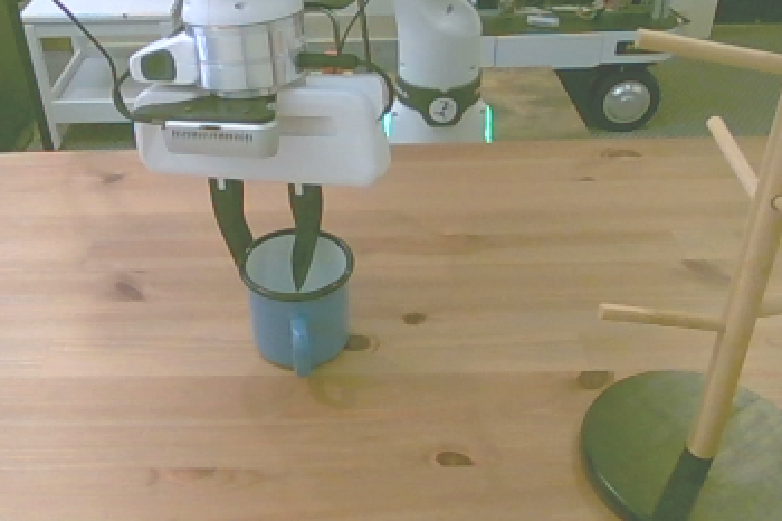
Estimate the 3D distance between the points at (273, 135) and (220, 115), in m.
0.046
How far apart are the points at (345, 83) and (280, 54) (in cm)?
5.0
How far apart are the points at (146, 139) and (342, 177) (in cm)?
16.3
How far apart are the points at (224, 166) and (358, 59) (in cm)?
13.8
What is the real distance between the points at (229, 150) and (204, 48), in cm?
9.0
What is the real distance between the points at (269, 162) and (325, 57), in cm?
9.1
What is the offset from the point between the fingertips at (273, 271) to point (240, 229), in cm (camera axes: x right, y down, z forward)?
-2.7, -3.5, -1.0
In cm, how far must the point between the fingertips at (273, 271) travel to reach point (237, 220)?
5.3
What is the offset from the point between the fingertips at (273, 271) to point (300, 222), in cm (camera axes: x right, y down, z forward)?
2.3, -4.1, -4.4
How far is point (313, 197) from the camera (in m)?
0.675
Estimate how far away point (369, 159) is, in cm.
62.9
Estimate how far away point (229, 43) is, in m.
0.601
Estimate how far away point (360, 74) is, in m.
0.619
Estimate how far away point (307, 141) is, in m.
0.641
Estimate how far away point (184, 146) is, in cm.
68.2
